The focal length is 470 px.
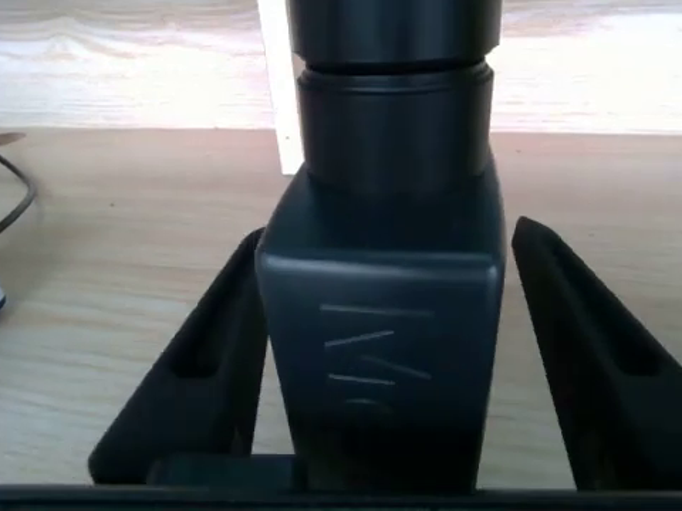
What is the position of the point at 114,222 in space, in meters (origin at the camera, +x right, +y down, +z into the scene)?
(-0.147, -0.021, 0.308)

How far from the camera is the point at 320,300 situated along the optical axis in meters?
0.068

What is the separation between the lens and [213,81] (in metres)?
0.432

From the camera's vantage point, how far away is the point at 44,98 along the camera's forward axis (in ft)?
1.611

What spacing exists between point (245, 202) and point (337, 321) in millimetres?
258

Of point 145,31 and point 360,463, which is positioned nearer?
point 360,463

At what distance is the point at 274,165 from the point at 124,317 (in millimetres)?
182

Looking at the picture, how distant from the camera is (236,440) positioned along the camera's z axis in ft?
0.253

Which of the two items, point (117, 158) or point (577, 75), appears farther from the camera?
point (117, 158)

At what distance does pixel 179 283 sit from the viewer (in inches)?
9.50

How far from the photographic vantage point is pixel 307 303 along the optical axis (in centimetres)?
6.9

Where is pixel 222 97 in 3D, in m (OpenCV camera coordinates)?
(-0.110, -0.147, 0.437)

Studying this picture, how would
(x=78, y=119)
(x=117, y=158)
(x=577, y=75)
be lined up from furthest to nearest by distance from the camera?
(x=78, y=119), (x=117, y=158), (x=577, y=75)

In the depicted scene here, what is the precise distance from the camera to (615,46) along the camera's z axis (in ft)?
1.060

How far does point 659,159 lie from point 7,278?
0.415 metres

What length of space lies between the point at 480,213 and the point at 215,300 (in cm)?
5.5

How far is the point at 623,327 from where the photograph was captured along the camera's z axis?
8.5cm

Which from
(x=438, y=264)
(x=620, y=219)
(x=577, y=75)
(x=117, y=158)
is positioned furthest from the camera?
(x=117, y=158)

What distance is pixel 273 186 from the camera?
0.331 meters

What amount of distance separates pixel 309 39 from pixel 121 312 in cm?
19.6

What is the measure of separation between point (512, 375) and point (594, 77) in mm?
275

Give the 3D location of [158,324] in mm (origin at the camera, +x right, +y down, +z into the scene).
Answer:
(-83, 32, 216)
